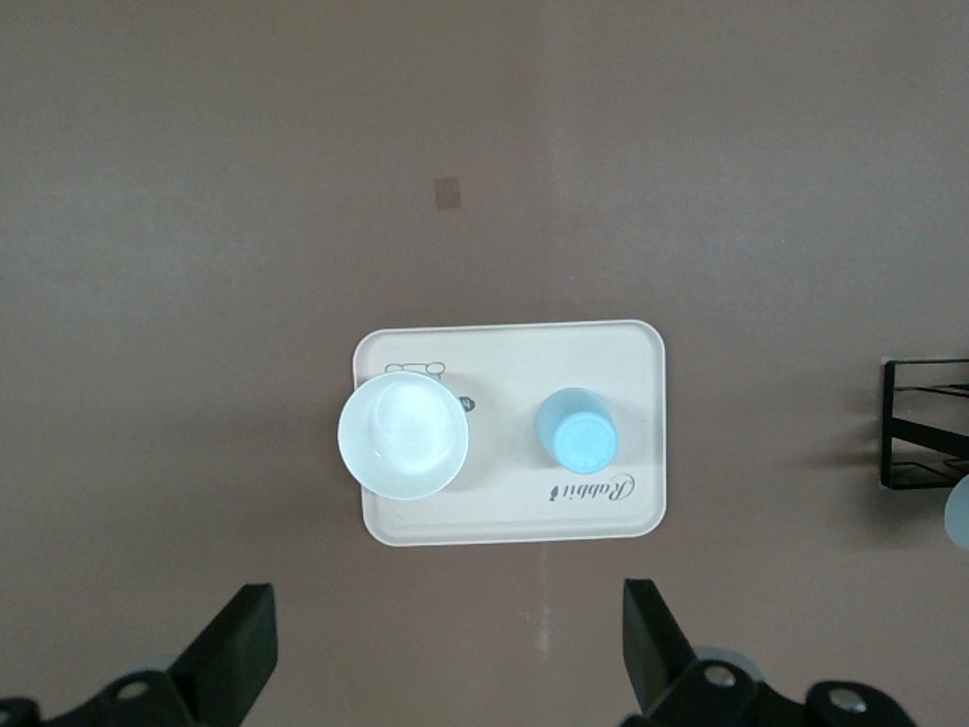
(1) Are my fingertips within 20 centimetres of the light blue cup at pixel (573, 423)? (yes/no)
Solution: no
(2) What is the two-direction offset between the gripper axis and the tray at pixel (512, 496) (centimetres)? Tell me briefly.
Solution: Shift 3.3 centimetres right and 10.4 centimetres down.
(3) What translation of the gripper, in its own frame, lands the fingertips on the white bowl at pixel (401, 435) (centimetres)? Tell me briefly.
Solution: You'd move 7.6 centimetres left, 3.8 centimetres down and 41.0 centimetres forward.
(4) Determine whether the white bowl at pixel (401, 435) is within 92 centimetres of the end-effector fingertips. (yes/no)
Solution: yes
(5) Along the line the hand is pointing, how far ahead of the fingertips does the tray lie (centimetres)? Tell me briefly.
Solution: Looks like 42.7 centimetres.
